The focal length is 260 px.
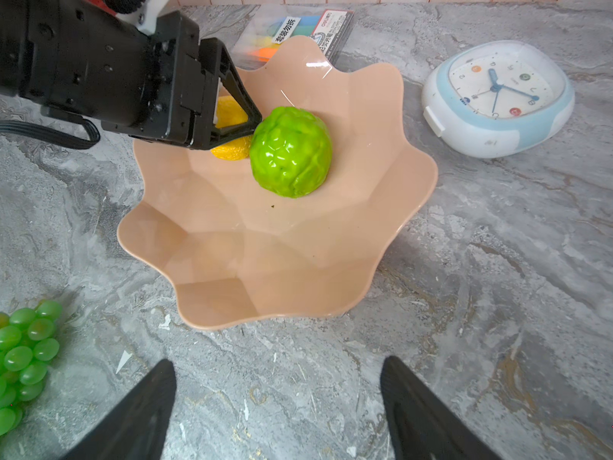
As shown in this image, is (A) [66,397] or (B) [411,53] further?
(B) [411,53]

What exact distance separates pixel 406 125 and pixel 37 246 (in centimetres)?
44.8

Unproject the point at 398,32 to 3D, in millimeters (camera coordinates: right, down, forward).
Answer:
(110, -225, 326)

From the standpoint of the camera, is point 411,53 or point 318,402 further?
point 411,53

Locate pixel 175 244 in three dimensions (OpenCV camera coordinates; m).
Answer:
(-0.115, 0.012, 0.213)

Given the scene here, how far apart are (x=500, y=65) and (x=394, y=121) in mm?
123

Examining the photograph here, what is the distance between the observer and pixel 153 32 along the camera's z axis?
14.6cm

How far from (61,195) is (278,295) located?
1.104ft

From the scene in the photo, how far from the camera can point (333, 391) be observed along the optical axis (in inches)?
7.85

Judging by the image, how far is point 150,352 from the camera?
0.727ft

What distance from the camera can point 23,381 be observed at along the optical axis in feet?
0.650

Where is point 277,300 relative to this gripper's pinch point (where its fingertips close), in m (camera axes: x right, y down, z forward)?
(-0.008, -0.002, 0.088)

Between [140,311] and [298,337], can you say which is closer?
[298,337]

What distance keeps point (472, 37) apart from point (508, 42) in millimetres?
74

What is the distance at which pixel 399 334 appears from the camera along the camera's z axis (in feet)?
0.686

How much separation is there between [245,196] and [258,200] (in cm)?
1.5

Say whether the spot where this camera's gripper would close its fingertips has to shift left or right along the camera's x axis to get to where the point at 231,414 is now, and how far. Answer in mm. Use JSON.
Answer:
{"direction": "left", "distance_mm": 47}

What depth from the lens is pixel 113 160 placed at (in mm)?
312

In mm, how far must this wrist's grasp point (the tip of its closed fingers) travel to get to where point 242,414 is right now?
141

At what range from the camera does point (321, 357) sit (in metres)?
0.208

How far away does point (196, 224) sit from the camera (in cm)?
23.7

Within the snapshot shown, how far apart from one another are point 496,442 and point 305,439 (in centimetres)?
12.3

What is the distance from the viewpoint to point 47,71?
10.7 centimetres

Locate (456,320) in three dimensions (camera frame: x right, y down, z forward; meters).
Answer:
(0.110, 0.063, 0.209)

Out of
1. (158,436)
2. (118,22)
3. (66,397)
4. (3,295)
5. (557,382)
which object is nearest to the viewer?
(158,436)

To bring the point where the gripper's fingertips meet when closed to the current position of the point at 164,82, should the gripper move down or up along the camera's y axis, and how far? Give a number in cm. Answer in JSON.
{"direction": "up", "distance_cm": 13.0}

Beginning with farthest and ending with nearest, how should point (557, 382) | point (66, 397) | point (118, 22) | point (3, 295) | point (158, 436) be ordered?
point (3, 295) > point (66, 397) > point (557, 382) > point (118, 22) > point (158, 436)
